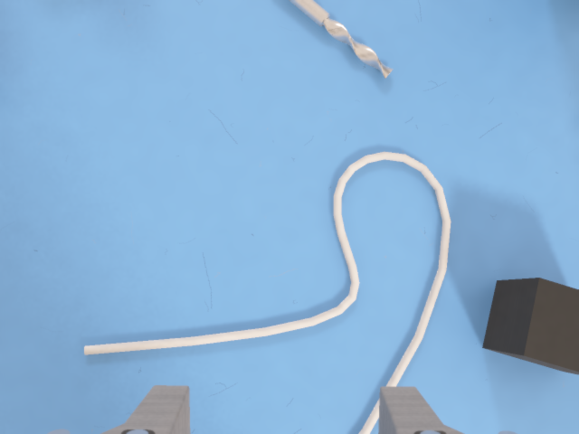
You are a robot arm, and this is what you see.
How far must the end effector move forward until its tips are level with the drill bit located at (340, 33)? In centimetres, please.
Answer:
14.9 centimetres
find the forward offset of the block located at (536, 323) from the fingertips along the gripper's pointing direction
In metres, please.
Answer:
0.088 metres
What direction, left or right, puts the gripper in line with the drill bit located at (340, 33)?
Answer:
right
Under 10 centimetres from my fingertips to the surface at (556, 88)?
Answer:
no
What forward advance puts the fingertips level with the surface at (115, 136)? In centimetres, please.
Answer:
12.7 centimetres
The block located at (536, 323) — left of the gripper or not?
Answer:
no
